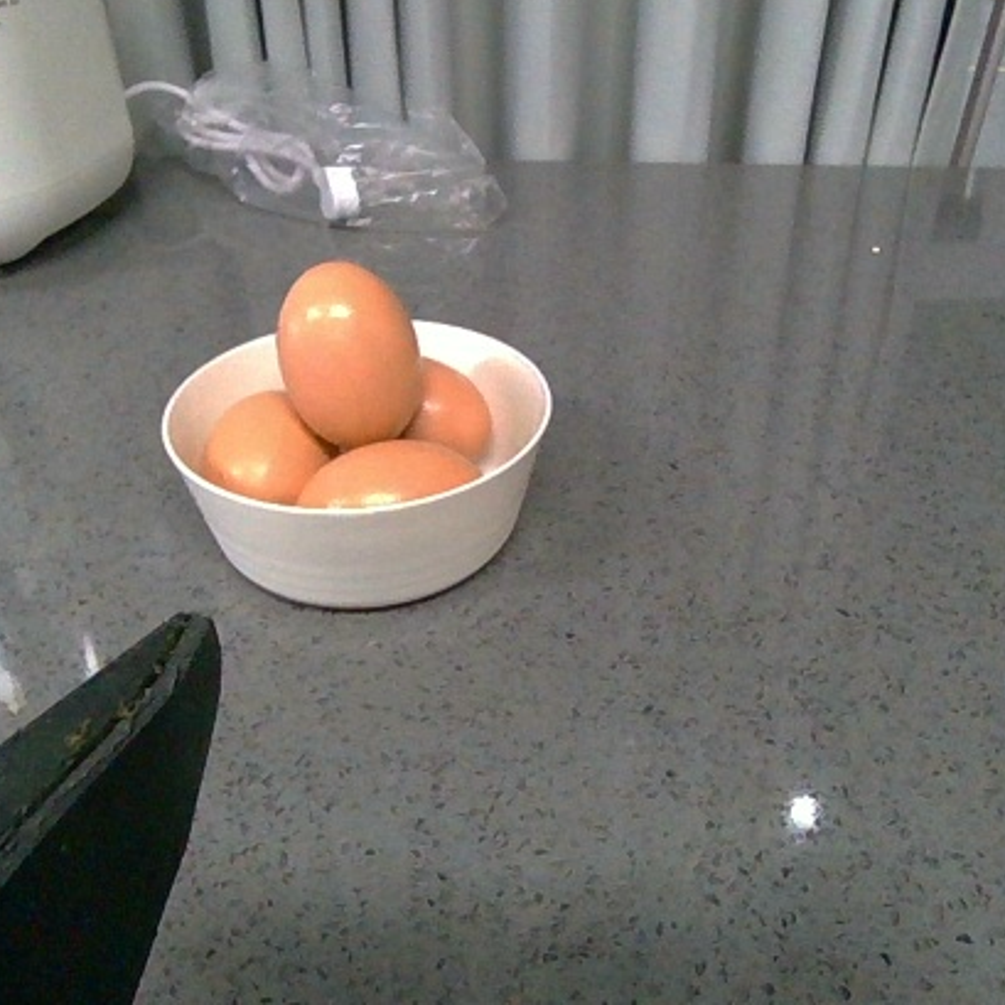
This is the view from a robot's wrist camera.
In three-dimensional space, how far apart are the egg at (347, 330) and the white bowl at (384, 556)? A rough figure will do.
Roughly 7 cm in a straight line.

need width of the egg at (347, 330)
A rough figure will do.
My estimate is 4 cm.

How far is the white bowl from me, looking through this camera? A rough figure will do.
That's 27 cm.

At what distance from the camera does the egg at (347, 330) appear? A rough figure will do.
Its depth is about 29 cm.

